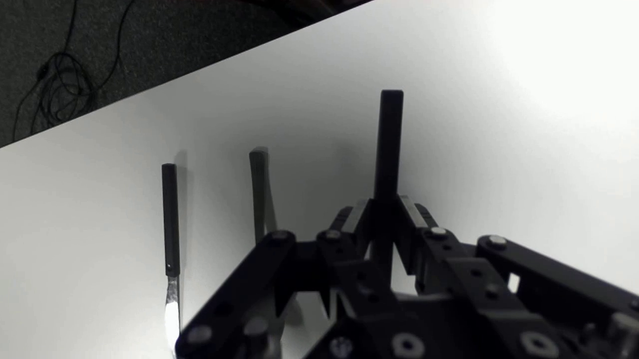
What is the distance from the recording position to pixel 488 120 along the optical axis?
0.25 metres

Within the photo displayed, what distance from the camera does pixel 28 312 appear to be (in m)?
0.43

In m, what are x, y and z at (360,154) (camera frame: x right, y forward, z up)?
(0.031, 0.278, 0.021)

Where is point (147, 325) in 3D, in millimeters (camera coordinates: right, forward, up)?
(-179, 380, -150)

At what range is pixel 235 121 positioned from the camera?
304 mm

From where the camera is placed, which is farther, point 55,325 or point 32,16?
point 32,16

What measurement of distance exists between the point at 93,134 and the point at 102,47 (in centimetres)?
119.4

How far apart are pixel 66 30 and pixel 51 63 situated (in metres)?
0.15

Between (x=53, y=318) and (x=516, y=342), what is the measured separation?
508 millimetres

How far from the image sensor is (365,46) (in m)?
0.26

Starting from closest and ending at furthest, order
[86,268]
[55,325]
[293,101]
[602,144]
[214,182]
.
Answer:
[602,144], [293,101], [214,182], [86,268], [55,325]

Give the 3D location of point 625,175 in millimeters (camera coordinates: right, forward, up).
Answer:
(192, 231, 4)

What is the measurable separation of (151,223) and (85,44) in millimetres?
1317

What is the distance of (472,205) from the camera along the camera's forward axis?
0.854 ft

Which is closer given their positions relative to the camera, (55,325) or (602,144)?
(602,144)

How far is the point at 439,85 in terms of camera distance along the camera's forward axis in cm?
25.3

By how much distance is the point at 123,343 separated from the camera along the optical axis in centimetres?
39.6

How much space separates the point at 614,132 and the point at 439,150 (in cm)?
10.4

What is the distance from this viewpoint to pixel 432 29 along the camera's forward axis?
0.25m

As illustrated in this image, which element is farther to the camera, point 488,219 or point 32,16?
point 32,16

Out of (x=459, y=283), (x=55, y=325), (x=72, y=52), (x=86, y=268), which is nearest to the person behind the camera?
(x=459, y=283)

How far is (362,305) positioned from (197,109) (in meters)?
0.27

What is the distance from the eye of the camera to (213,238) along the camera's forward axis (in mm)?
334
